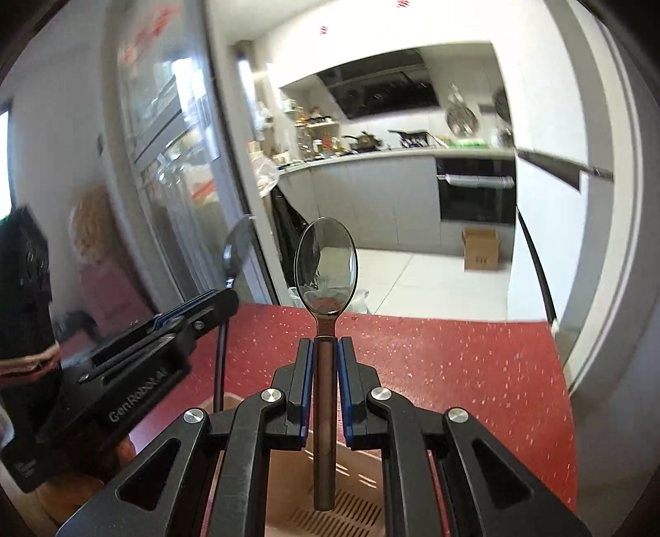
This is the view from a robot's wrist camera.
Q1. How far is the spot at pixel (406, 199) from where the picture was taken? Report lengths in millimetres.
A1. 1665

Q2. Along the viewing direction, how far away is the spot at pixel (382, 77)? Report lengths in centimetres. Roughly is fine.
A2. 157

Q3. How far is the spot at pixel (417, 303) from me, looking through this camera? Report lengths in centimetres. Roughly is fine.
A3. 134

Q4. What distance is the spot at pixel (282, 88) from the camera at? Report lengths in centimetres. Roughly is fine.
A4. 181

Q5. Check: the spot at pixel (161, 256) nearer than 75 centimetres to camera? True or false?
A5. False.

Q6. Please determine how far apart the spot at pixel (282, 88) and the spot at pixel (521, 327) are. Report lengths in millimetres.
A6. 2483

